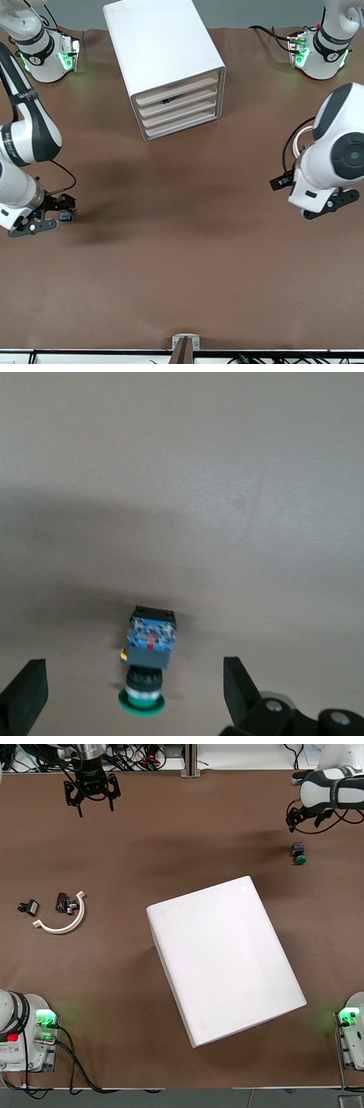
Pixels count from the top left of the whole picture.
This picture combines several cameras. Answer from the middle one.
Q1. whats the distance gripper tips -> the button seen at column 149, row 659
(Unit: cm)
A1. around 6.5 cm

